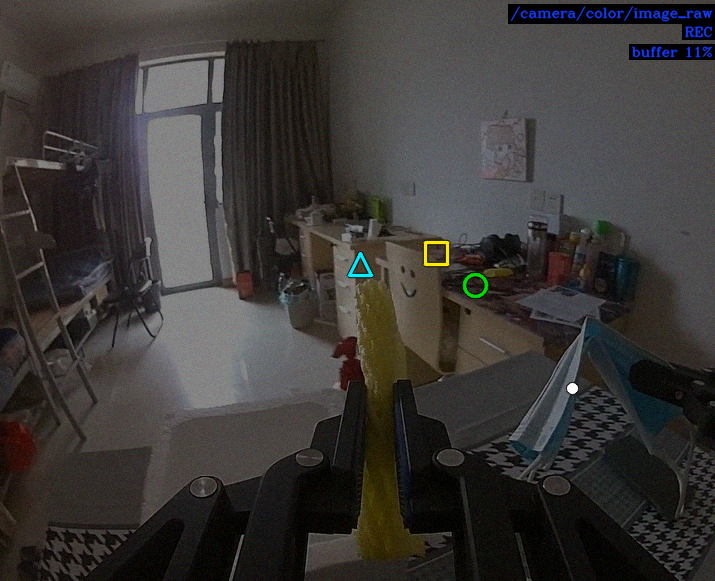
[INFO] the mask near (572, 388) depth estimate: 0.15 meters
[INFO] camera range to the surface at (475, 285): 1.11 meters
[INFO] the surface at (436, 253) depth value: 1.59 meters
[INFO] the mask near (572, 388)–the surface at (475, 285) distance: 1.00 meters
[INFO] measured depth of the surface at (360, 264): 1.86 meters
